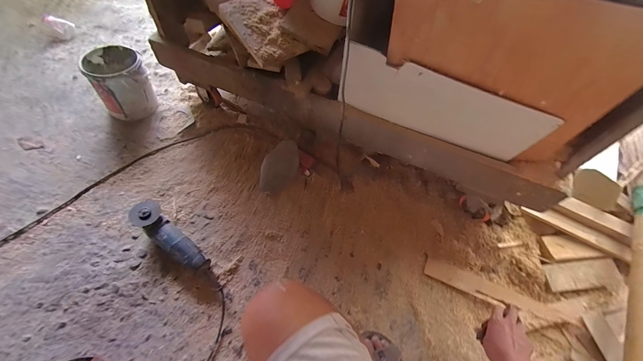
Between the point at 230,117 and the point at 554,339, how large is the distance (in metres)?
1.196

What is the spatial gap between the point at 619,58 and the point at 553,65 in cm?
7.7

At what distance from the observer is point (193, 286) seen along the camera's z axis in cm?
76.5

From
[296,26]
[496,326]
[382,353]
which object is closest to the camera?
[496,326]

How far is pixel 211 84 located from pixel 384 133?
67.8 cm

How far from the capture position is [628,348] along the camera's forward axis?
0.662 metres

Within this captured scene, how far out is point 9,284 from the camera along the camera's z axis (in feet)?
2.537

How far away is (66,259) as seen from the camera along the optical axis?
808mm

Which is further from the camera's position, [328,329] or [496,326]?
[496,326]

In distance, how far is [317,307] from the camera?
1.354ft

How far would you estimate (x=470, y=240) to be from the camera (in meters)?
0.850

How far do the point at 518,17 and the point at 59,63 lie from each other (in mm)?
1815

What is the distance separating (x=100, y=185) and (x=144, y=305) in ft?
1.529

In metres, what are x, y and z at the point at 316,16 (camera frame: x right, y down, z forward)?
(-0.012, -0.441, 0.759)

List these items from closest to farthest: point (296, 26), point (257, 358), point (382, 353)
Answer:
1. point (257, 358)
2. point (382, 353)
3. point (296, 26)

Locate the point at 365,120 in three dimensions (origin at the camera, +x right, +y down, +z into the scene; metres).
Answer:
(0.118, -0.161, 0.753)

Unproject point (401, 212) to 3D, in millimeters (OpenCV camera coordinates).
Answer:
(256, 103, 901)

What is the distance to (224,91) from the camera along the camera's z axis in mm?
1086

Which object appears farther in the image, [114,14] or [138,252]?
[114,14]

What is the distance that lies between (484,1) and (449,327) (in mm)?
743

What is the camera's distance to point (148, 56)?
130.5 cm

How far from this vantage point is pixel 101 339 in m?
0.710
